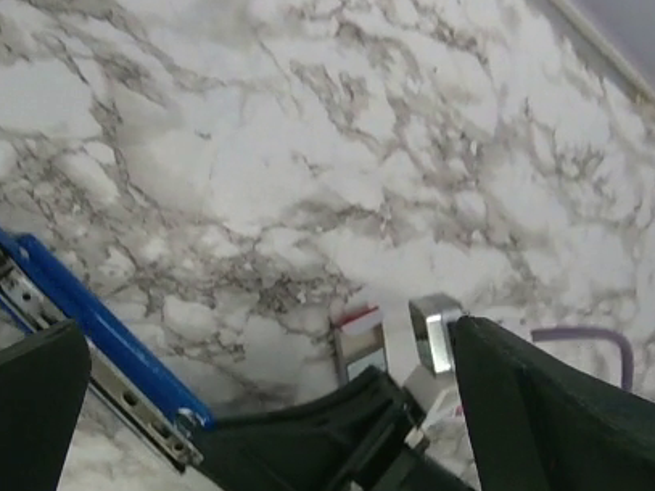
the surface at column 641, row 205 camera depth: 72.3 centimeters
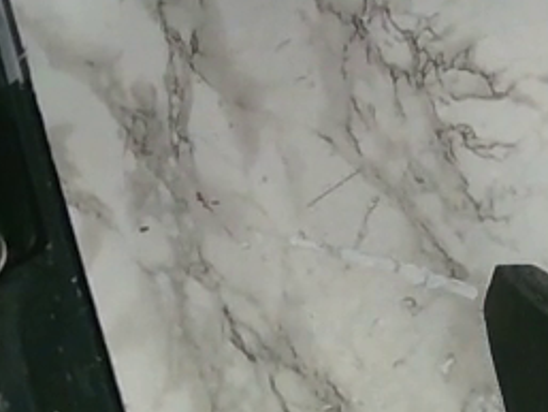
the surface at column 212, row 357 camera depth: 39.2 centimeters
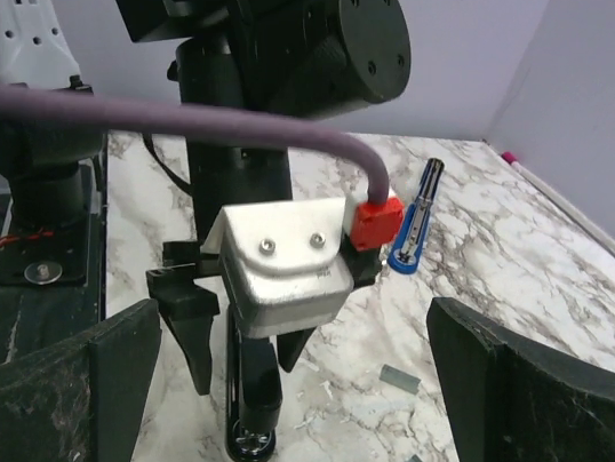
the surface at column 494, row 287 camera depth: 54.5 centimeters
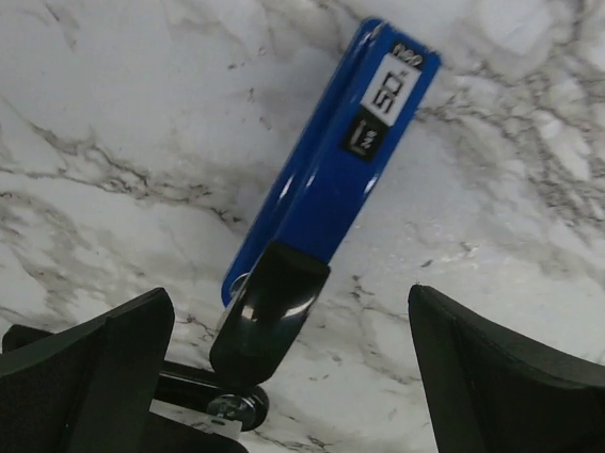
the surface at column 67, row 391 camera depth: 8.3 centimeters
